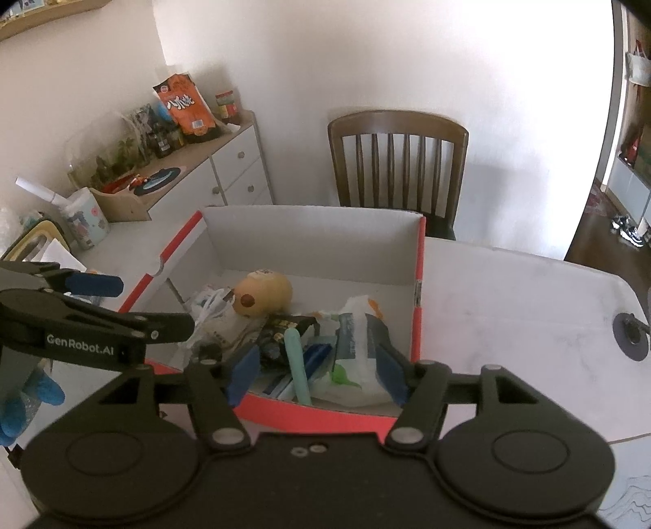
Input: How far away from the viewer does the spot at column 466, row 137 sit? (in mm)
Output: ~761 millimetres
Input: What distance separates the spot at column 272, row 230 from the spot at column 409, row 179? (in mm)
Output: ~783 millimetres
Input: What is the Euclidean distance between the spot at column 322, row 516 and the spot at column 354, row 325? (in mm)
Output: ~236 millimetres
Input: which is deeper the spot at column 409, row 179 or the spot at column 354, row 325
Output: the spot at column 409, row 179
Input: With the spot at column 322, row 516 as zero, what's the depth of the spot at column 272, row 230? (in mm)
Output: ~321 millimetres
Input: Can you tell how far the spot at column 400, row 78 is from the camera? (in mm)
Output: ~766 millimetres
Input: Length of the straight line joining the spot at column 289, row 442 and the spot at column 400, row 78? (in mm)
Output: ~1000 millimetres
